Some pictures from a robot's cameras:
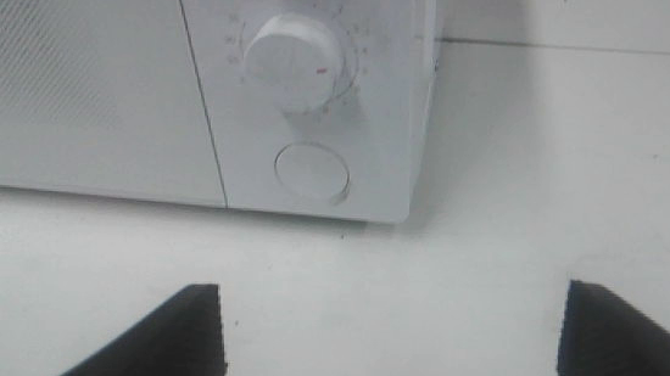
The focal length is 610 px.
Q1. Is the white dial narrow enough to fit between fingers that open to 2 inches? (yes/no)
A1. Yes.

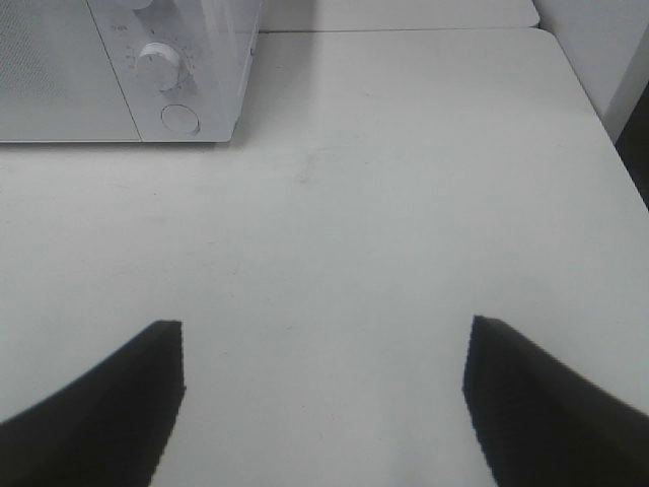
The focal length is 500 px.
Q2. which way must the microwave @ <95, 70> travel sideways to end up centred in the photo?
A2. Right.

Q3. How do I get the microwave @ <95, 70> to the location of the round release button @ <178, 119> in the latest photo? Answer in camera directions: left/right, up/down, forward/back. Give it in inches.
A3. 2.5 inches right, 1.4 inches down and 1.4 inches forward.

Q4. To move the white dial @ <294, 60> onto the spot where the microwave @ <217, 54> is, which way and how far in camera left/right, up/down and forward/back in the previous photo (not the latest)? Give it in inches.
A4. 1.4 inches left, 0.3 inches up and 0.9 inches forward.

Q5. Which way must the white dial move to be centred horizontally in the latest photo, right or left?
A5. Right.

